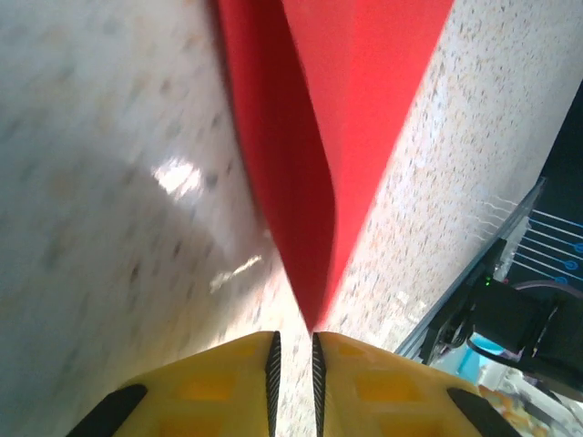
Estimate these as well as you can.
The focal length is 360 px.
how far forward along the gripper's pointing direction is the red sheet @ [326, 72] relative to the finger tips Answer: Roughly 10 millimeters.
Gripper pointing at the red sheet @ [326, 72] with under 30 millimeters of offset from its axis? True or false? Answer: False.
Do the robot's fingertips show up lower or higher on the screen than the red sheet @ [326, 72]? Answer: Lower.
